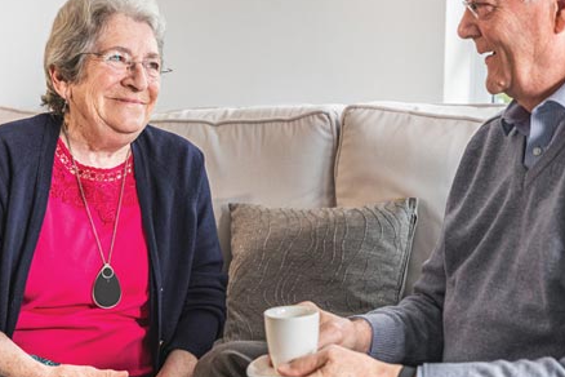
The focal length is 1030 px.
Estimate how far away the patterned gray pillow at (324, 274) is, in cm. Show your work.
Edges: (227, 270), (408, 269)
Actual span ≈ 35.6 cm
Apparent span = √((408 - 227)² + (270 - 269)²) = 181 px
Distance = focal length × actual span / apparent span = 1030 × 35.6 / 181 = 202.6 cm
